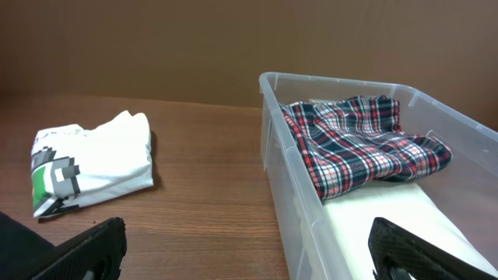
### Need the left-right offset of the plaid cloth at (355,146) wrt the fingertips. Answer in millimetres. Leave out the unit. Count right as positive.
131

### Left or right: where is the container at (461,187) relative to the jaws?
right

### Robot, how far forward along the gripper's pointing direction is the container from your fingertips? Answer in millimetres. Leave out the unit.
193

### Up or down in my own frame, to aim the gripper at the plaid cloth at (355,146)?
down

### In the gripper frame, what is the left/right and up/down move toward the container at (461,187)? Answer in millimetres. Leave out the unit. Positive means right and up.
[273, -125]

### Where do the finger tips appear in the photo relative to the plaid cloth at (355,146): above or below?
below

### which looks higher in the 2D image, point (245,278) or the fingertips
the fingertips

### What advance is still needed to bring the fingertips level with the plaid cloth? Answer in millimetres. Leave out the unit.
208

